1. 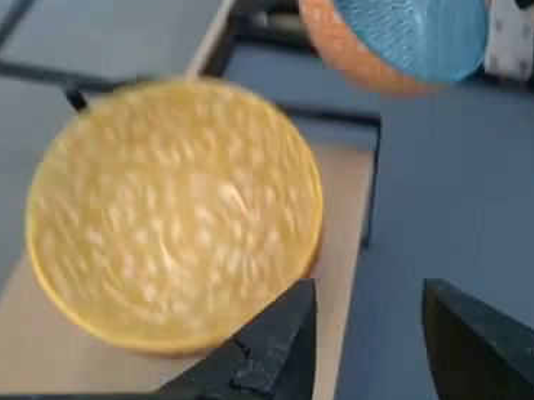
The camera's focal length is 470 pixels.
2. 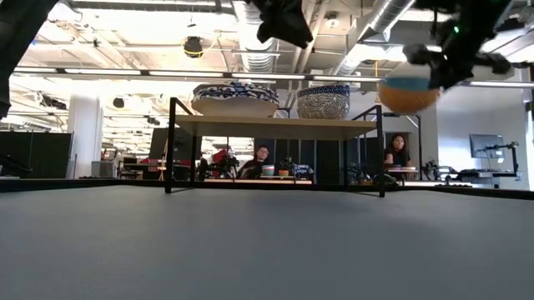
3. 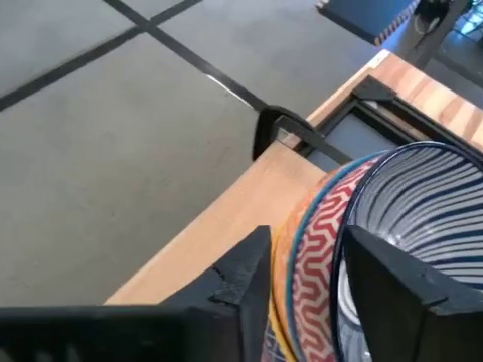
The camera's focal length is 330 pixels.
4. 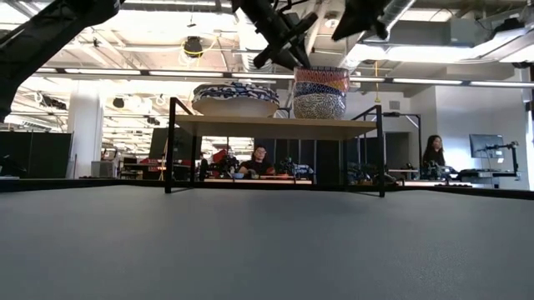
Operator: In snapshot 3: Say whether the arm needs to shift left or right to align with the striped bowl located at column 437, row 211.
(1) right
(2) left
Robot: 1
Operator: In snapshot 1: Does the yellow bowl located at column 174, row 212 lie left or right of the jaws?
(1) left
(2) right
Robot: 1
